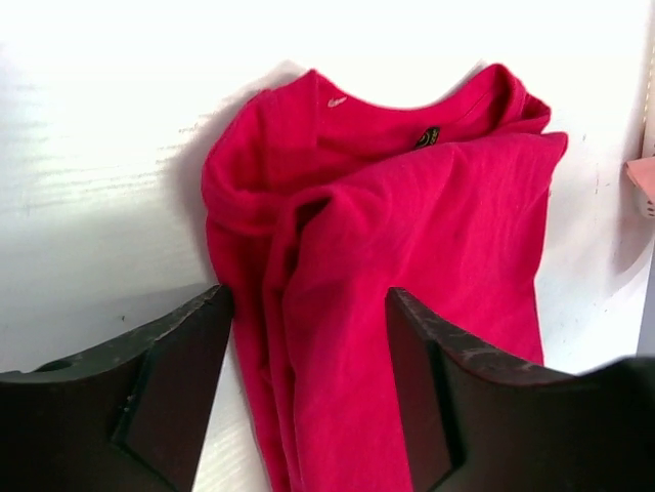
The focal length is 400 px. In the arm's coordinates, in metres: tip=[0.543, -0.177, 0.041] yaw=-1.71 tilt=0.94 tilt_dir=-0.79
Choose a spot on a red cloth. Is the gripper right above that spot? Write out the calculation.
Red cloth: at (331, 214)
Spot straight below the gripper: (305, 295)
Gap right in the image ≈ -0.005 m (as if seen from straight overhead; perspective puts the point's pixel right of the landing spot)
Gap up in the image ≈ 0.032 m
Image right, in the arm's axes = (cos(yaw), sin(yaw)) = (cos(-1.71), sin(-1.71)) = (-0.139, -0.990)
Image up, in the arm's axes = (-sin(yaw), cos(yaw)) = (0.990, -0.139)
Move = gap right × image right + gap up × image up = -0.005 × (-0.139, -0.990) + 0.032 × (0.990, -0.139) = (0.032, 0.001) m
Target = tip + move = (0.543, -0.177) + (0.032, 0.001) = (0.575, -0.176) m
Length of the move = √(0.032² + 0.001²) = 0.032 m
Lined up (within 0.02 m)? 0.032 ≥ 0.02, so no
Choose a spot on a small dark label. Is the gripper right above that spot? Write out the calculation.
Small dark label: at (428, 138)
Spot straight below the gripper: (305, 295)
Gap right in the image ≈ 0.079 m
Gap up in the image ≈ 0.061 m
Image right, in the arm's axes = (cos(yaw), sin(yaw)) = (cos(-1.71), sin(-1.71)) = (-0.139, -0.990)
Image up, in the arm's axes = (-sin(yaw), cos(yaw)) = (0.990, -0.139)
Move = gap right × image right + gap up × image up = 0.079 × (-0.139, -0.990) + 0.061 × (0.990, -0.139) = (0.049, -0.087) m
Target = tip + move = (0.543, -0.177) + (0.049, -0.087) = (0.592, -0.264) m
Length of the move = √(0.049² + (-0.087)²) = 0.100 m
Lined up (within 0.02 m)? 0.100 ≥ 0.02, so no
